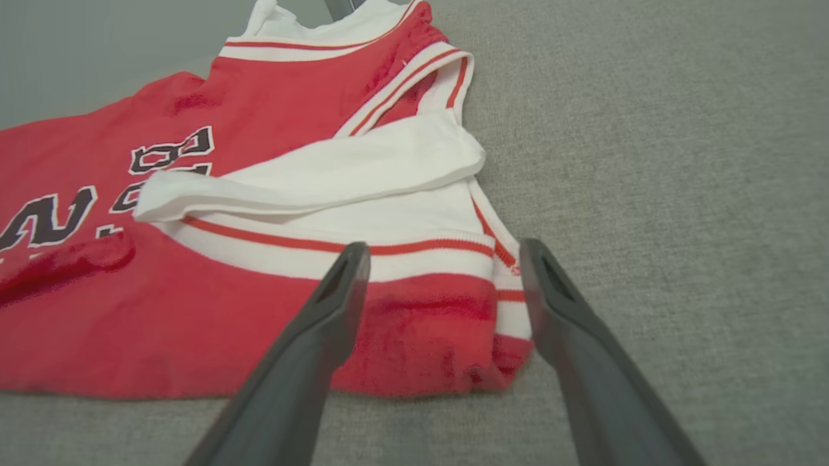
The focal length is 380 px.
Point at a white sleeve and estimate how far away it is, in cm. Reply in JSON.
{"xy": [416, 154], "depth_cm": 15.4}
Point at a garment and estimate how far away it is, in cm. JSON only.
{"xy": [100, 305], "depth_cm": 16.0}
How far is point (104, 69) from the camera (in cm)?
72.3
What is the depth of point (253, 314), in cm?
13.4
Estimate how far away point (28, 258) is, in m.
0.189
